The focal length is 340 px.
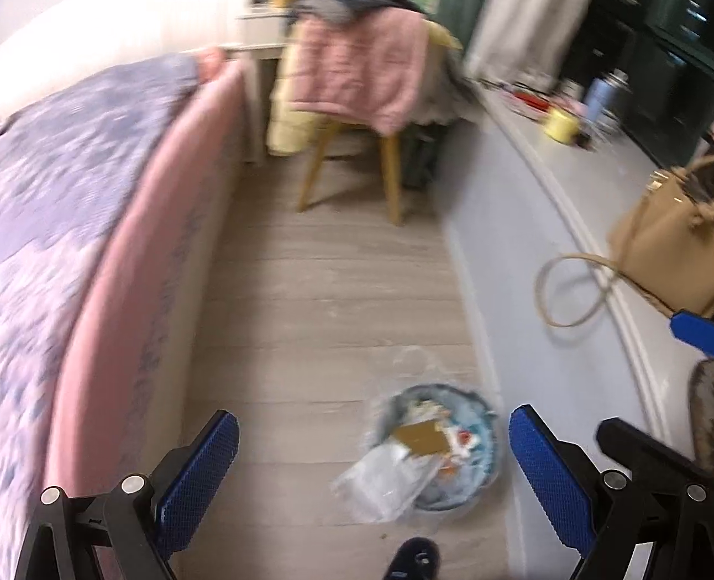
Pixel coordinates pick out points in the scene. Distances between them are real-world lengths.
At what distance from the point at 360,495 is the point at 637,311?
1.732 ft

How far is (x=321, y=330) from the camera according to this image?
3.288 ft

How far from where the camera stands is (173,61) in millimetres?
1023

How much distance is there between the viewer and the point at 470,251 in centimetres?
105.7

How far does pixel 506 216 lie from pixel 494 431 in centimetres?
54.2

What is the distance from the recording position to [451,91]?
0.90 metres

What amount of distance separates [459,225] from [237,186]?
93.5cm

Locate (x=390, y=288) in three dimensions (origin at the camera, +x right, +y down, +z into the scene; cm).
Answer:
(11.1, -0.5, 111.4)

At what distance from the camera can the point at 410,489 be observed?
0.48m

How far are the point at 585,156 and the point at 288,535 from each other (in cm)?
122.5

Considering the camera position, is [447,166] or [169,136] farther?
[447,166]

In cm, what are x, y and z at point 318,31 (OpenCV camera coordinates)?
(-9.5, -58.6, 59.9)

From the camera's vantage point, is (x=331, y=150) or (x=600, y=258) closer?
(x=600, y=258)

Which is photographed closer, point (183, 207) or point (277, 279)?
point (183, 207)

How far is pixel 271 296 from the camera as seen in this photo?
1.06 metres

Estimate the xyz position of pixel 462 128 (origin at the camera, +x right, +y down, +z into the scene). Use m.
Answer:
(0.364, -0.579, 1.070)

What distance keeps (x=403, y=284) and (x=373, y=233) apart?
24.9cm

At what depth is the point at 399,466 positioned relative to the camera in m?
0.50

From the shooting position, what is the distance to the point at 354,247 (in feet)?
3.96

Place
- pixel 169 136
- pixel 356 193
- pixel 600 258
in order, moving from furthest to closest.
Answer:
pixel 356 193 → pixel 169 136 → pixel 600 258

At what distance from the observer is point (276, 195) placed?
134.7 cm

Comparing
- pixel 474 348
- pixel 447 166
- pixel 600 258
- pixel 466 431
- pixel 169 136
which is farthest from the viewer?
pixel 447 166

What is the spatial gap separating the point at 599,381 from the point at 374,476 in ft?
1.38
